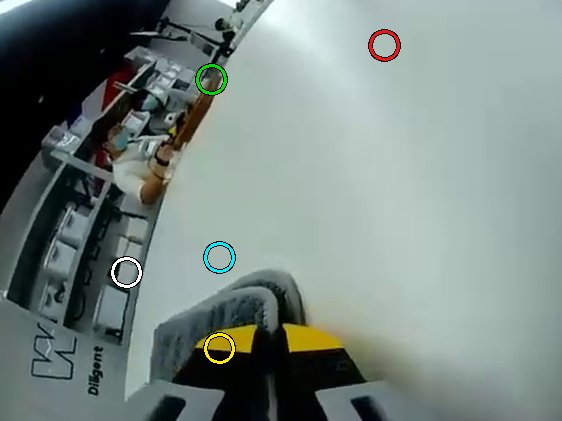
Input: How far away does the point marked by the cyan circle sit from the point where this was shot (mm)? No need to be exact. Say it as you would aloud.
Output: two hundred fifty-four millimetres
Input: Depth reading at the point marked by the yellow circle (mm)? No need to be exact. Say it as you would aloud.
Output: eighty-four millimetres
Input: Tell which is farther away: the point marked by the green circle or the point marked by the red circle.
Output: the point marked by the green circle
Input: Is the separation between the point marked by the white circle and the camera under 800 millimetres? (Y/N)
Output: N
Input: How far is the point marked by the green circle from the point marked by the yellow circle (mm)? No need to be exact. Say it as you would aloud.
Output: one thousand two hundred seventy-one millimetres
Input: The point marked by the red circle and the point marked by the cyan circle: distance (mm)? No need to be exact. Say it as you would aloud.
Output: two hundred fifty-six millimetres
